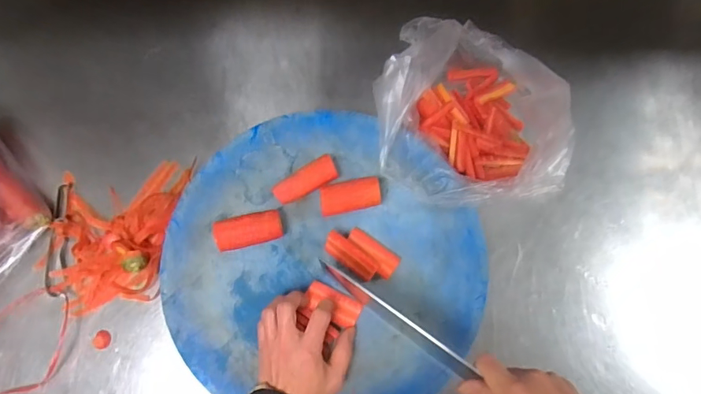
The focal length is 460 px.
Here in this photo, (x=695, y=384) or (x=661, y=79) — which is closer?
(x=695, y=384)

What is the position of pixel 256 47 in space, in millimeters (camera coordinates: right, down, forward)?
(-153, -242, 739)

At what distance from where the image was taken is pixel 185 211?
59.6 cm

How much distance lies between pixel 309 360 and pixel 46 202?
0.449 metres

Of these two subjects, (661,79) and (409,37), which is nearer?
(409,37)

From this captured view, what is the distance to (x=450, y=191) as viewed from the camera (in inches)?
22.34

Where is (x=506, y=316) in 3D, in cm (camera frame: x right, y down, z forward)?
(21.4, 16.4, 62.5)

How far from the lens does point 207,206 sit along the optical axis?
59.8 centimetres

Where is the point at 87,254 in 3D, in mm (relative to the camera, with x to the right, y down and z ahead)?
(-366, 80, 636)

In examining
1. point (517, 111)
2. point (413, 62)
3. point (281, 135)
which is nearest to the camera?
point (413, 62)

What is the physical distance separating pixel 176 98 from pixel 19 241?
11.60 inches

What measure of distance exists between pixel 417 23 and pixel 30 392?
2.298ft

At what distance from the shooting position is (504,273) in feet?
2.114

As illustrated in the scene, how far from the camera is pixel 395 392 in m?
0.532

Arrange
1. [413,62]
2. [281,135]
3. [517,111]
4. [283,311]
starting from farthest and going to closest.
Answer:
[517,111] > [281,135] > [413,62] > [283,311]

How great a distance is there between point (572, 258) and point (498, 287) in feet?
0.367

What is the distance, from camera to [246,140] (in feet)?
2.027

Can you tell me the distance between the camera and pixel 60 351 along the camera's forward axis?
1.985 ft

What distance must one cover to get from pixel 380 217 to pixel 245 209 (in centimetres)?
17.8

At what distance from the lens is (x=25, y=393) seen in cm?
59.6

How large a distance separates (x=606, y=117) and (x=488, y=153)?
0.199 m

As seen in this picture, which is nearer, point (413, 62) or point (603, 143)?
point (413, 62)

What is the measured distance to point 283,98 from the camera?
0.717 meters
